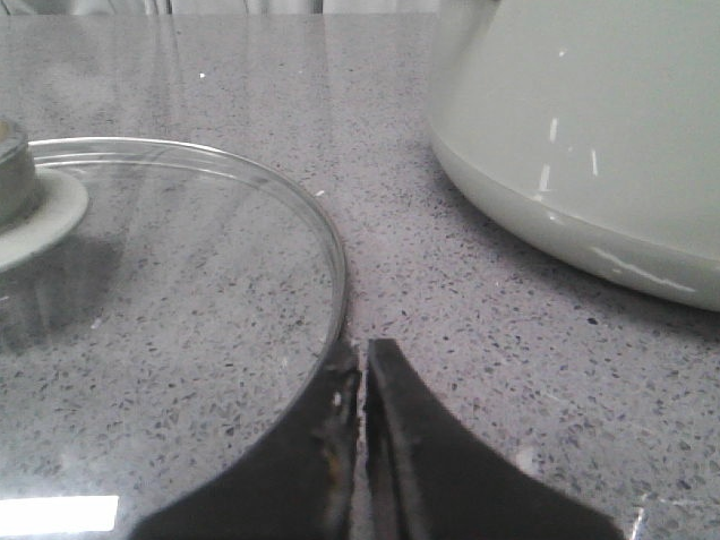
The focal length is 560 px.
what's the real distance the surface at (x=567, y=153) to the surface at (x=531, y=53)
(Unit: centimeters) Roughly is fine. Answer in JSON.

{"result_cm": 3}

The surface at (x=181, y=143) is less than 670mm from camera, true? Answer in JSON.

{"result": true}

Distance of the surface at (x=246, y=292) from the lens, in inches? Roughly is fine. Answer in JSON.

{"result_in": 8}

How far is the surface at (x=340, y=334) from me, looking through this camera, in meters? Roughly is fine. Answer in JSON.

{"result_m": 0.20}

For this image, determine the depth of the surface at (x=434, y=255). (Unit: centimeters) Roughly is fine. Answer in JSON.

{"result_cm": 23}

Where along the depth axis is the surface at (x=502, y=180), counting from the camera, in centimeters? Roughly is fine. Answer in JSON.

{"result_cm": 20}

